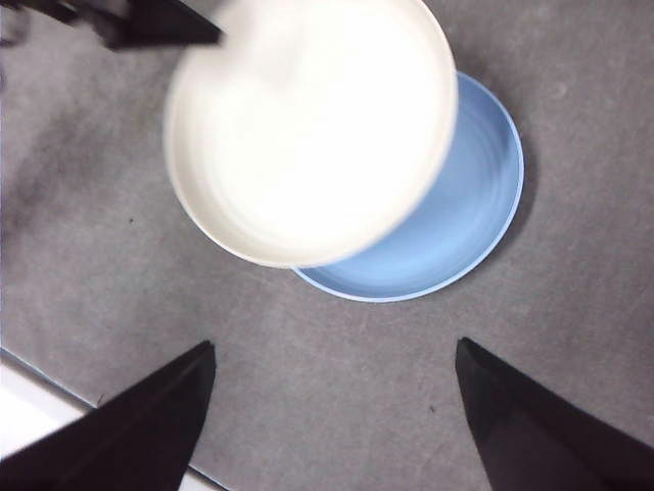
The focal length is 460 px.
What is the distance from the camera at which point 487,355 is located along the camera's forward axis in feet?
0.359

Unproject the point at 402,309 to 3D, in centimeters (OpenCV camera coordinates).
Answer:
(4.9, 4.8, 33.9)

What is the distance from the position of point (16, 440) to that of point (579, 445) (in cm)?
45.3

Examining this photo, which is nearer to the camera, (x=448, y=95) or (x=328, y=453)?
(x=448, y=95)

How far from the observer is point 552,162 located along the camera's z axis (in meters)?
0.348

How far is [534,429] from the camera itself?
0.271ft

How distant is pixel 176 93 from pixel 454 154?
0.212 metres

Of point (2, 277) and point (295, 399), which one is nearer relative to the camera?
point (295, 399)

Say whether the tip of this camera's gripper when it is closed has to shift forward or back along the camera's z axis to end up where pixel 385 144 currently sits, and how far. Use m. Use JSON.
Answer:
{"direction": "forward", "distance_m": 0.165}

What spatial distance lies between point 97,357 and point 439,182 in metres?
0.320

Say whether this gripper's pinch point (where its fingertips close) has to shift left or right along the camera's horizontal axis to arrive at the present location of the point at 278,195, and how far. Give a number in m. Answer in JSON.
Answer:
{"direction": "left", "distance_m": 0.039}

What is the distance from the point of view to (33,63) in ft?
1.840

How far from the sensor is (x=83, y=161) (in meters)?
0.479

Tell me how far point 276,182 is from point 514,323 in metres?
0.188

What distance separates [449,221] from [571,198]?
0.087 m

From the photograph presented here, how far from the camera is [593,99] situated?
1.169 ft

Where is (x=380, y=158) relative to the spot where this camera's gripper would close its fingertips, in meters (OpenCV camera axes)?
(0.028, -0.084, 0.166)

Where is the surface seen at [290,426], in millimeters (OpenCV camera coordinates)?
(-32, 130, 331)

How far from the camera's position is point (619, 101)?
35.0cm

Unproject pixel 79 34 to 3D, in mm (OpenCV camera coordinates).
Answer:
(-308, -252, 555)

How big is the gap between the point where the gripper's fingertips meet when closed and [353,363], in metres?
0.220

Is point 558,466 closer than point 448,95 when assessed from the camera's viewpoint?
Yes

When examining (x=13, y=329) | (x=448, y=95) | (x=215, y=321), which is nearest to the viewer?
(x=448, y=95)

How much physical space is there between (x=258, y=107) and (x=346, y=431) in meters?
0.231

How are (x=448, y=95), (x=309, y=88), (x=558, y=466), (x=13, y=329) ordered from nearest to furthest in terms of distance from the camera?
(x=558, y=466) → (x=448, y=95) → (x=309, y=88) → (x=13, y=329)

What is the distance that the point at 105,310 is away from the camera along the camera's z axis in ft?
1.337

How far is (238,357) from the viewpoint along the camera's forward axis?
14.15 inches
